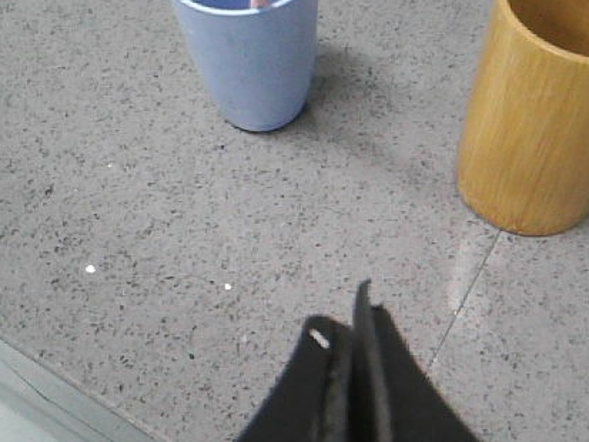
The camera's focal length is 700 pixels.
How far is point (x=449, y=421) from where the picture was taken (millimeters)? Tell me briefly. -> From where the picture was taken, point (x=449, y=421) is about 81 millimeters away.
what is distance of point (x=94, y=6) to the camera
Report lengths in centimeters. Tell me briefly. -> The distance between the lens and point (x=94, y=6) is 49.1 centimeters.
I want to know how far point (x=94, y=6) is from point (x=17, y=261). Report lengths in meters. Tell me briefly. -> As the crow flies, point (x=94, y=6) to point (x=17, y=261) is 0.201 meters.
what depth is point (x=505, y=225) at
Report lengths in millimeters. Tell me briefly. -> Point (x=505, y=225) is at a depth of 373 millimeters.
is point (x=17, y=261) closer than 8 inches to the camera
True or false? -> False
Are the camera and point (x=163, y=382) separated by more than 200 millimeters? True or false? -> True
